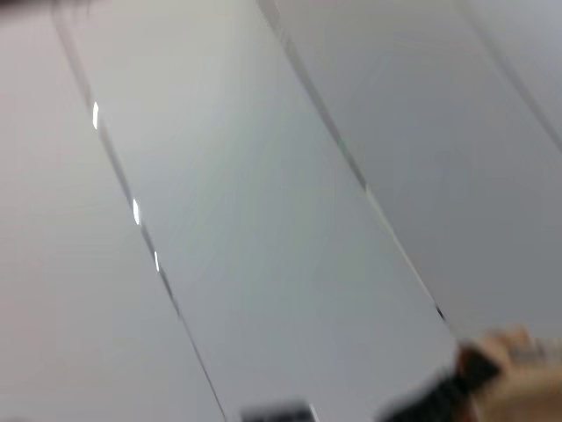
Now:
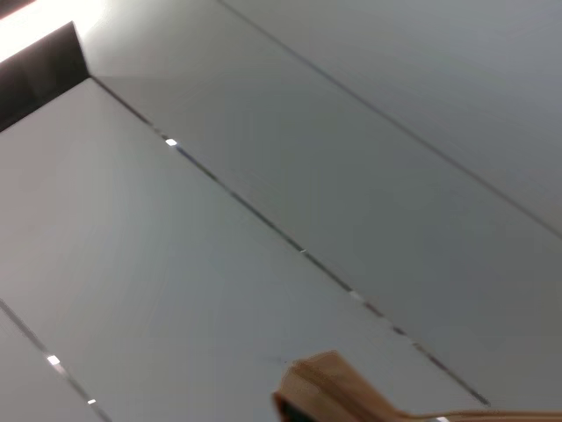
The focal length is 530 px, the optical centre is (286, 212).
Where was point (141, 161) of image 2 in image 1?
[261, 55]
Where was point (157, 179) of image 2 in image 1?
[269, 76]
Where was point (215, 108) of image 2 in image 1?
[351, 28]
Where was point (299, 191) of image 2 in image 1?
[396, 127]
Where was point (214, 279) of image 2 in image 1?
[288, 178]
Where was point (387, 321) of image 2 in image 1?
[422, 272]
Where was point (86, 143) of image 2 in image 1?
[220, 21]
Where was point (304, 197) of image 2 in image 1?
[398, 135]
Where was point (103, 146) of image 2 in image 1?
[233, 29]
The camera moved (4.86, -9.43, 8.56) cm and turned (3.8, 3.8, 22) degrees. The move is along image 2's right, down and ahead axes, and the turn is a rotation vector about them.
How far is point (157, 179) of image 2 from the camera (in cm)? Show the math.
In image 1: (269, 76)
Lens distortion: small
Without the rotation = (269, 76) rotated by (-3.8, -3.8, -22) degrees = (192, 134)
Disparity in y = 134 − 179 = -45 px
Pixels from centre = 134 − 212 = -78 px
Depth = (focal length × move down − pixels from centre × move ahead) ÷ disparity = (530 × (-9.43) − (-78) × 8.56) ÷ (-45) = (-4997.9 − (-667.68)) ÷ (-45) = -4330.22 ÷ (-45) = 96.2 cm
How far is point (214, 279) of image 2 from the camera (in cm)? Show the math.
In image 1: (288, 178)
Lens distortion: small
Without the rotation = (288, 178) rotated by (-3.8, -3.8, -22) degrees = (247, 221)
Disparity in y = 221 − 279 = -58 px
Pixels from centre = 221 − 212 = 9 px
Depth = (focal length × move down − pixels from centre × move ahead) ÷ disparity = (530 × (-9.43) − 9 × 8.56) ÷ (-58) = (-4997.9 − 77.04) ÷ (-58) = -5074.94 ÷ (-58) = 87.5 cm
